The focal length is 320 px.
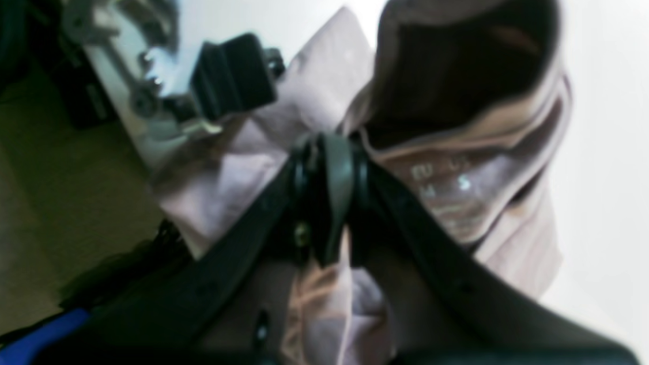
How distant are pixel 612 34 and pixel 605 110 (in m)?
0.07

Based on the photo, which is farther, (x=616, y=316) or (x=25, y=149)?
(x=25, y=149)

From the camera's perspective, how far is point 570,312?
10.25 inches

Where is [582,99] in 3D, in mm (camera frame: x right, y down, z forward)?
(221, -71, 258)

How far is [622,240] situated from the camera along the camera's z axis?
271 mm

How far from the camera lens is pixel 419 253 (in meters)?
0.07

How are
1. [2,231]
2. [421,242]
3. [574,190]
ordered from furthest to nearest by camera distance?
1. [2,231]
2. [574,190]
3. [421,242]

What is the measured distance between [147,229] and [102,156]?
0.785 ft

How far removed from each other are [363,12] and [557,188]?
0.696 feet

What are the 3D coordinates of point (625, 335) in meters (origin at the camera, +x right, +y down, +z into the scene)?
(0.277, 0.142, 0.275)

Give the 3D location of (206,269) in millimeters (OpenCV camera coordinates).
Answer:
(-23, 17, 64)

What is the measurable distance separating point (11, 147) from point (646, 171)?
4.180 feet

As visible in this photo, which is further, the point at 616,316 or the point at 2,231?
the point at 2,231

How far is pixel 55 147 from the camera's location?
886mm

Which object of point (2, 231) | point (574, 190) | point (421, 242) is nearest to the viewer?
point (421, 242)

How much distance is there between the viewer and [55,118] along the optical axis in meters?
0.89

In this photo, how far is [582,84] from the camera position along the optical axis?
0.26 m

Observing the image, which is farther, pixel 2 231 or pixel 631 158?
pixel 2 231

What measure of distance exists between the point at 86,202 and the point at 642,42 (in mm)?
1152

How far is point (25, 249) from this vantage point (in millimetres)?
877

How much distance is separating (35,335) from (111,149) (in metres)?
0.77

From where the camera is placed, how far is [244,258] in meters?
0.07

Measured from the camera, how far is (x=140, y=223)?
0.92m
